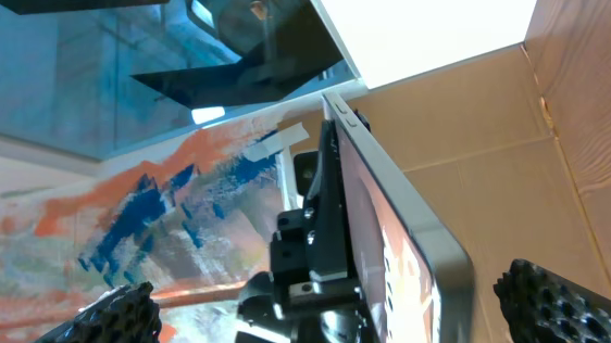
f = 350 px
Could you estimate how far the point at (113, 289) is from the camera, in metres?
It's about 1.050 metres away.
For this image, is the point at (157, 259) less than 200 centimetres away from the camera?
Yes
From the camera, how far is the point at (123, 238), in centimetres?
Its depth is about 107.6 centimetres.
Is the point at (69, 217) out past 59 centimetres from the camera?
Yes
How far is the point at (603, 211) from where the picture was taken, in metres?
Its depth is about 0.572 metres.
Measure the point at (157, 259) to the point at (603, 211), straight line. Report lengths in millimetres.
Roughly 1040 millimetres in a straight line.
